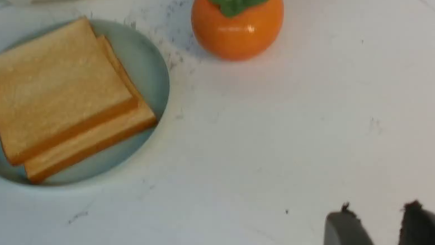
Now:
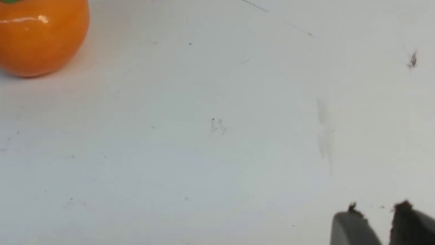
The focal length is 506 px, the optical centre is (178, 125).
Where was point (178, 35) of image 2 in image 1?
[352, 30]
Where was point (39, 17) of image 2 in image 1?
[248, 27]
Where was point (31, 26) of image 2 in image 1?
[241, 33]
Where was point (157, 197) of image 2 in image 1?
[321, 179]
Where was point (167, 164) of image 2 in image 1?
[331, 153]
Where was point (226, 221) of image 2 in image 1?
[369, 206]
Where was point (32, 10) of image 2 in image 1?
[244, 22]
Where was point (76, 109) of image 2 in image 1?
[265, 94]
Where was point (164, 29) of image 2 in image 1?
[341, 24]
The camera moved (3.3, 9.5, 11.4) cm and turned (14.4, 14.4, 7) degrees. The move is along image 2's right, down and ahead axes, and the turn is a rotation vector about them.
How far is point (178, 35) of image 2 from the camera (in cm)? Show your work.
In image 1: (352, 30)
Lens distortion: small
Corrected for the turn = (352, 30) rotated by (-14.4, -14.4, -7) degrees = (212, 149)
Disparity in y = 149 - 35 = 114 px
Pixels from centre = 149 - 125 = 24 px
Depth = (focal length * move down - pixels from centre * move ahead) / disparity = (506 * 9.5 - 24 * 11.4) / 114 = (4807 - 273.6) / 114 = 4533.4 / 114 = 39.8 cm
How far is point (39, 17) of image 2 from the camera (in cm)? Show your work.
In image 1: (248, 27)
Lens distortion: small
Corrected for the turn = (248, 27) rotated by (-14.4, -14.4, -7) degrees = (115, 156)
Disparity in y = 156 - 17 = 139 px
Pixels from centre = 156 - 125 = 31 px
Depth = (focal length * move down - pixels from centre * move ahead) / disparity = (506 * 9.5 - 31 * 11.4) / 139 = (4807 - 353.4) / 139 = 4453.6 / 139 = 32.0 cm
